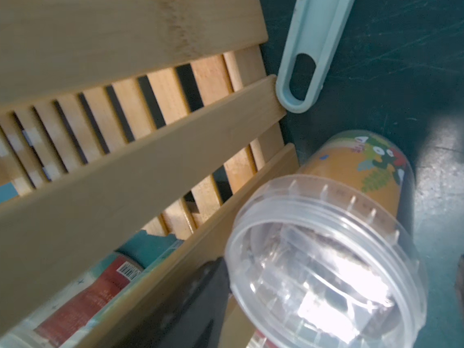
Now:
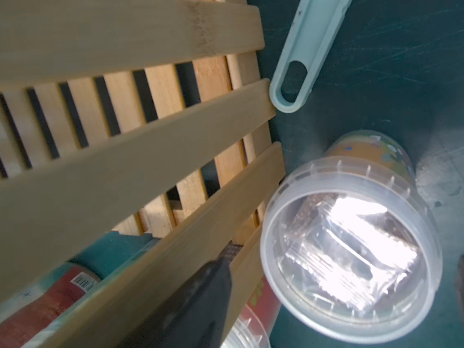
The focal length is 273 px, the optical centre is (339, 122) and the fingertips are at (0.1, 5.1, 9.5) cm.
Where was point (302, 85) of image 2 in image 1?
[311, 81]
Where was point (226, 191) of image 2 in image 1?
[237, 198]
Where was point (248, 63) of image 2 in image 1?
[249, 60]
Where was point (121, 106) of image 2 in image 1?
[130, 111]
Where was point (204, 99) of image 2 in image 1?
[206, 103]
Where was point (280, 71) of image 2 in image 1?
[286, 66]
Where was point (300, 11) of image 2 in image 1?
out of view
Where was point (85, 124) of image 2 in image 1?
[103, 129]
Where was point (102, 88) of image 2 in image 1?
[111, 93]
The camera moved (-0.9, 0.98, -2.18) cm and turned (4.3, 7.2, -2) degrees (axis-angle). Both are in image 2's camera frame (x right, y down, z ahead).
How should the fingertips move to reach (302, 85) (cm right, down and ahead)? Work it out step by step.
In image 1: (311, 81)
Lens distortion: small
Without the rotation = (311, 81) rotated by (-4.3, -7.2, 2) degrees = (277, 100)
Disparity in x = 277 - 302 = -25 px
Pixels from centre = 277 - 339 = -62 px
Depth = (focal length · move right - pixels from centre · move ahead) / disparity = (273 · (-0.9) - (-62) · (-2.18)) / (-25) = (-245.7 - 135.16) / (-25) = -380.86 / (-25) = 15.2 cm
Right of the camera ≈ -2.0 cm
Down from the camera ≈ -1.9 cm
Offset = (right, down, depth) - fingertips = (-2.0, -1.9, 15.2) - (0.1, 5.1, 9.5) = (-2.1, -7.0, 5.7) cm
Would closing now pinch that exact spot? no
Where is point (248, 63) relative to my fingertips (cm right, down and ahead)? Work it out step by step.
In image 1: (249, 60)
Lens distortion: small
Without the rotation = (249, 60) rotated by (-4.3, -7.2, 2) degrees = (213, 75)
Disparity in x = 213 - 248 = -35 px
Pixels from centre = 213 - 339 = -126 px
Depth = (focal length · move right - pixels from centre · move ahead) / disparity = (273 · (-0.9) - (-126) · (-2.18)) / (-35) = (-245.7 - 274.68) / (-35) = -520.38 / (-35) = 14.9 cm
Right of the camera ≈ -5.0 cm
Down from the camera ≈ -3.0 cm
Offset = (right, down, depth) - fingertips = (-5.0, -3.0, 14.9) - (0.1, 5.1, 9.5) = (-5.1, -8.1, 5.4) cm
Would closing now pinch that exact spot? no
